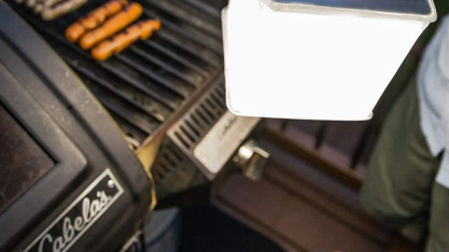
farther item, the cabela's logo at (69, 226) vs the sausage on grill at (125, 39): the sausage on grill
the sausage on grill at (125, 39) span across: 2.2 centimeters
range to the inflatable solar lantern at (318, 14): 68.2 centimeters
